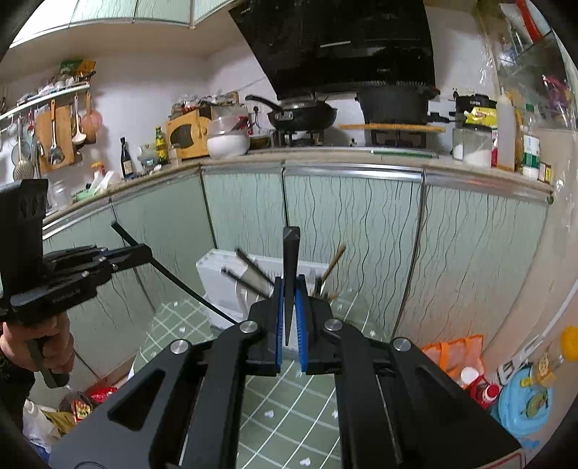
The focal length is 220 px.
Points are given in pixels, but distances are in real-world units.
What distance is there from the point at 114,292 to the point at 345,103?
1.420m

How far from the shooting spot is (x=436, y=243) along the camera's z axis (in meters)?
0.525

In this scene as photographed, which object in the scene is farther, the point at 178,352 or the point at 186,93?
the point at 186,93

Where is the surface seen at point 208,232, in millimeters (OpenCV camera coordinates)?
(-391, 8, 1072)

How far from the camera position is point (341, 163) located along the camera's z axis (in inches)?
24.19

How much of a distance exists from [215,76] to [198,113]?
0.618m

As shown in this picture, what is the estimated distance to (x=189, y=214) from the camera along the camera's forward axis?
95.6cm

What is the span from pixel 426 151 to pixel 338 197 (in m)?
0.331

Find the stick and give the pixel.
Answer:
(173, 277)

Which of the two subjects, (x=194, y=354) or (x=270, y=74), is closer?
(x=194, y=354)

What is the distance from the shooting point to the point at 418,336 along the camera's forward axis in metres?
0.659

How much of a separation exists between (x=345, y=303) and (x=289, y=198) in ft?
1.330

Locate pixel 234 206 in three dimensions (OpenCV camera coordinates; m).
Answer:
(-0.222, -0.107, 0.924)

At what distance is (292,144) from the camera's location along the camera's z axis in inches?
37.35

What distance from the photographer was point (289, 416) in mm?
273

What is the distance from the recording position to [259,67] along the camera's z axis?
1.186 meters

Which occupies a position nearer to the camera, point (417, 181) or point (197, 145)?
point (417, 181)

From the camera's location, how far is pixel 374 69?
0.784 meters
